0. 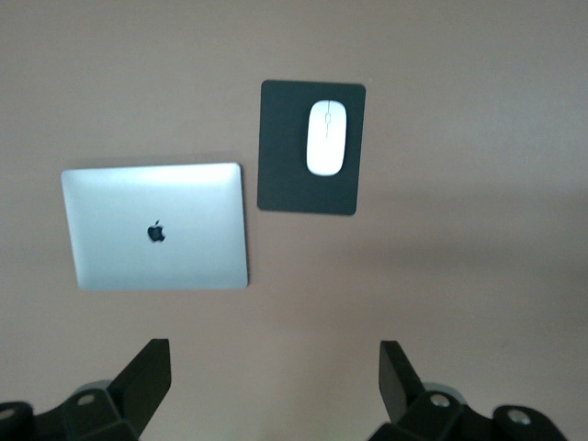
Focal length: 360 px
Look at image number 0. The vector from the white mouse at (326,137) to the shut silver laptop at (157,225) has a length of 31.5 cm.
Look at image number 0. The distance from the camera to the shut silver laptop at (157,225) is 59.8 cm.
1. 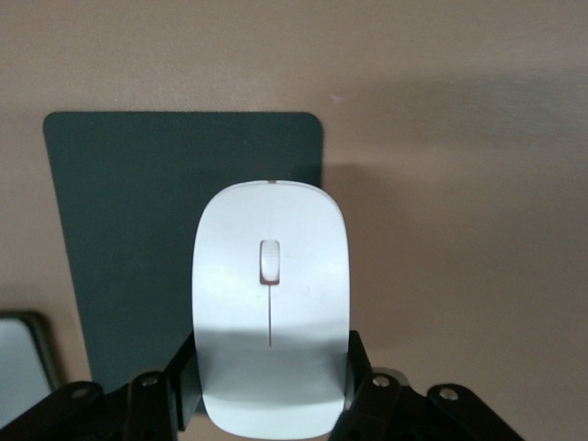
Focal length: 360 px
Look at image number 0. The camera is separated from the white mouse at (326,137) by 54.7 cm.
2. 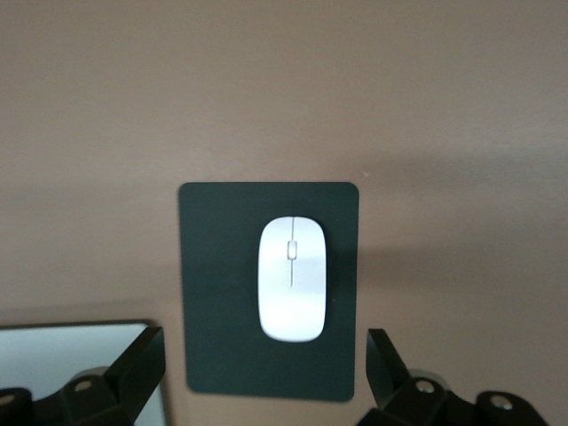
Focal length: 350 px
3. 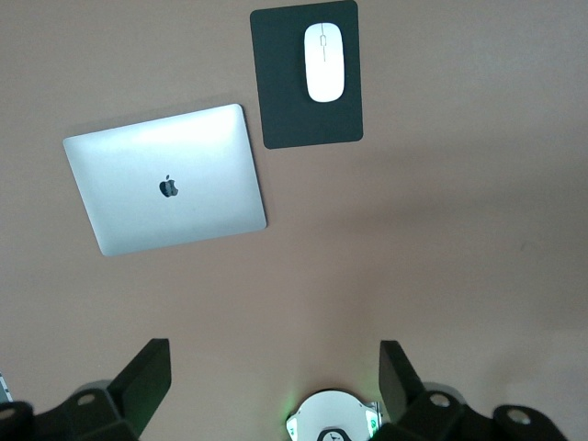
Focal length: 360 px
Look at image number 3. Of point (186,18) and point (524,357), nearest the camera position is point (186,18).
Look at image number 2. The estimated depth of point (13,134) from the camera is 31.5 cm.
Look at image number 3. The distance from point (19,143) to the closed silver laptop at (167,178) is 25.0 cm.
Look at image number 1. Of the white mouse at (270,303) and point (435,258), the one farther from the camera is point (435,258).
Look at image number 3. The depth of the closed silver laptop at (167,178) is 59.7 cm.
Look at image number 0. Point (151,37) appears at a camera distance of 55.2 cm.
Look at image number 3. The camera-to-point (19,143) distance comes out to 58.8 cm.
